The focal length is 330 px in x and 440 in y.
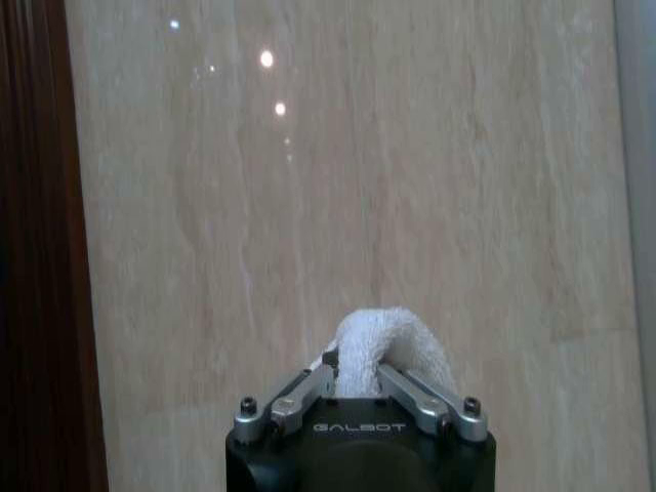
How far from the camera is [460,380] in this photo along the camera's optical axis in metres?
0.310

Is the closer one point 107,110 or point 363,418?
point 363,418

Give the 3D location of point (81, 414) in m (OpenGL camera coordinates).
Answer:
(-0.208, -0.101, -0.275)

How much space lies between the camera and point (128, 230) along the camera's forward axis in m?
0.297

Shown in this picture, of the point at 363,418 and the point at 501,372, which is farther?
the point at 501,372

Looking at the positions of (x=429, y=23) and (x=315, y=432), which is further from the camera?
(x=429, y=23)

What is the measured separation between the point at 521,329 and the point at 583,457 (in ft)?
0.361

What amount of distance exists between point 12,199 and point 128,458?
193 mm

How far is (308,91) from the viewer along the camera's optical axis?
0.304 meters

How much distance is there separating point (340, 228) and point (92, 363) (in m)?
0.233

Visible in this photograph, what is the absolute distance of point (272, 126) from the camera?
30.3cm

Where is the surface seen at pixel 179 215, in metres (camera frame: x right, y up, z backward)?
(-0.137, 0.026, -0.299)

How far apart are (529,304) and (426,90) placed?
179 millimetres

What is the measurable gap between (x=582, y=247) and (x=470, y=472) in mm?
286

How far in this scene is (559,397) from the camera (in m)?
0.313

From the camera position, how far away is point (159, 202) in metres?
0.299

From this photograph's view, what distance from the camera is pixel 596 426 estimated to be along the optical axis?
1.028 feet

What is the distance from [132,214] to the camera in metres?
0.298

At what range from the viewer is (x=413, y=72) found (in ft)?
1.007

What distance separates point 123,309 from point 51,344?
0.055 m

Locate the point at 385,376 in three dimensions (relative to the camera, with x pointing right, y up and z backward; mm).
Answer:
(26, -44, -158)
